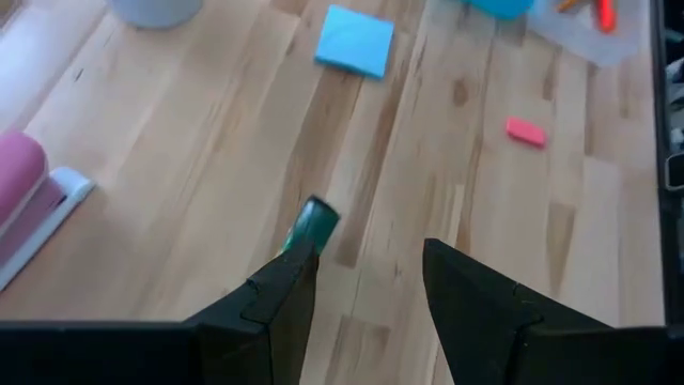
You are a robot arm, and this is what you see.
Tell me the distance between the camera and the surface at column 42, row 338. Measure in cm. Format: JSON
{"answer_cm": 3.4}
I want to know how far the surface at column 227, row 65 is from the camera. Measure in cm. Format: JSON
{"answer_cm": 35.5}
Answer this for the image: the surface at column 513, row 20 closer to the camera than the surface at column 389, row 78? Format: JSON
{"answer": false}
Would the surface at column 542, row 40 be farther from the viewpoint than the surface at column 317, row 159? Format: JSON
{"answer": true}
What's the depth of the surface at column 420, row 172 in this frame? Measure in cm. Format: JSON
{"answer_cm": 35.7}
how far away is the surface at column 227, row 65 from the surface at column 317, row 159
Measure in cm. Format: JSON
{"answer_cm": 13.8}
